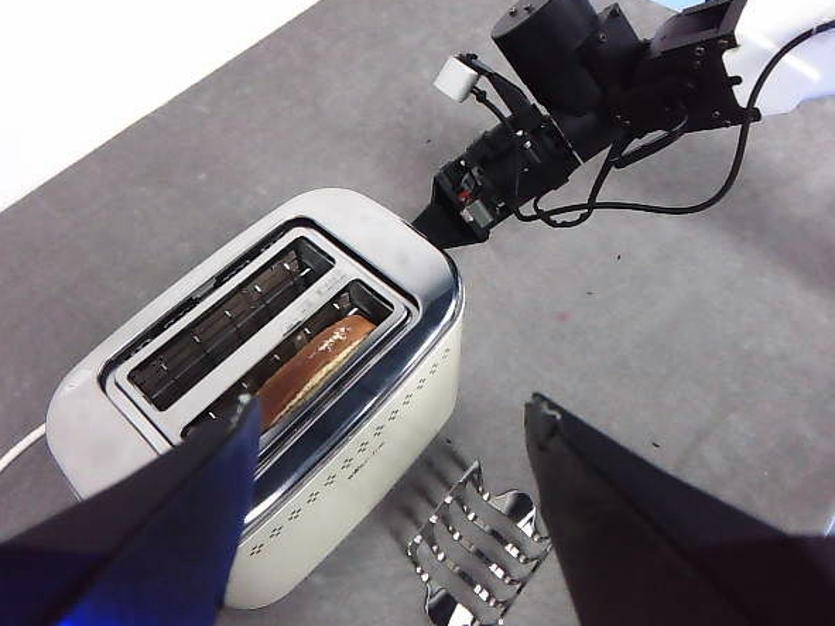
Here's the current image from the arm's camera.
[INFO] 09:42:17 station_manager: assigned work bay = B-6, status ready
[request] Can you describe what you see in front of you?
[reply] I see a cream toaster with a piece of bread in one slot, a shiny metal rack beside it, and a black robot arm reaching in on a grey surface, with my own gripper's fingers in the foreground.
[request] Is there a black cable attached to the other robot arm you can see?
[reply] Yes, there is.
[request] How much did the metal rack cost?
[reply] I can't tell its price from a photo.
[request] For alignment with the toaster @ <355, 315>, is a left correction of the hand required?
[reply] Yep.
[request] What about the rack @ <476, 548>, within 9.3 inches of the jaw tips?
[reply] Nope.
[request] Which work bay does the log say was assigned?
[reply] Bay B-6.
